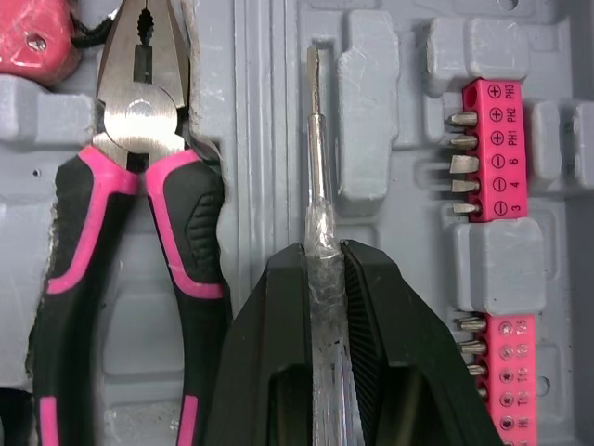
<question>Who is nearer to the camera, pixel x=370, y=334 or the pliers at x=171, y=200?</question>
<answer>pixel x=370, y=334</answer>
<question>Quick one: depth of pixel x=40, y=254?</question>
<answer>~11.0 cm</answer>
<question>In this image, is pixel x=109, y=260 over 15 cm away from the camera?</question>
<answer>no</answer>
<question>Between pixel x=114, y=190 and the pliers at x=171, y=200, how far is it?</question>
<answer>~1.7 cm</answer>
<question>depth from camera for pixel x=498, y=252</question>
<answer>~11.5 cm</answer>
